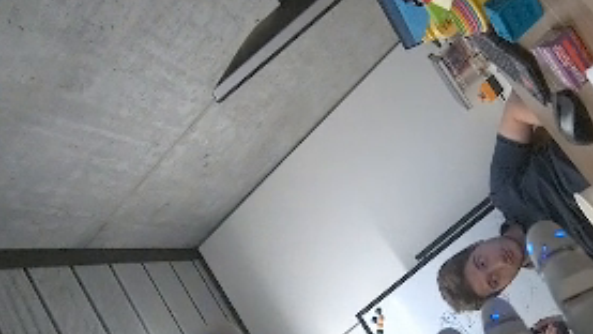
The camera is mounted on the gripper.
Find how much deeper point (x=165, y=168) is than point (x=22, y=191) in this image. In meters, please. Just the number.
0.4

Could you figure out which of point (x=412, y=80) and point (x=225, y=127) is farther away?
point (x=412, y=80)

Distance of point (x=48, y=189) from the lens, in meters? Just the number.
1.7

